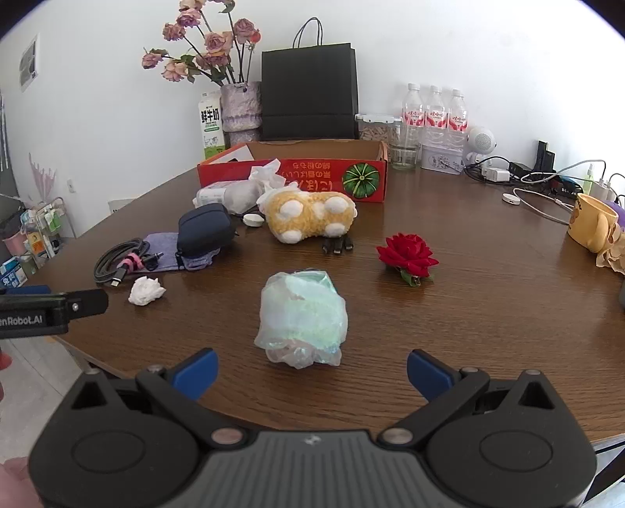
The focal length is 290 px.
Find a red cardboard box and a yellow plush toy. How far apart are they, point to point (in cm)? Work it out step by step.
Red cardboard box: at (350, 166), depth ≈ 42.3 cm
Yellow plush toy: at (296, 214), depth ≈ 31.5 cm
Offset in the image plane ≈ 13.0 cm
Depth offset = 42.3 - 31.5 = 10.8 cm
Total distance = √(offset in the image plane² + depth offset²) = √(13.0² + 10.8²) = 16.9 cm
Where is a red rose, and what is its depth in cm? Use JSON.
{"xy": [409, 253], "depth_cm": 26.5}
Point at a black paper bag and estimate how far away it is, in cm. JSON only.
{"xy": [309, 88], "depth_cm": 63.5}
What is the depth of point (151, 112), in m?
0.871
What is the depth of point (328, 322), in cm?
17.3
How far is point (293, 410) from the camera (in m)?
0.173
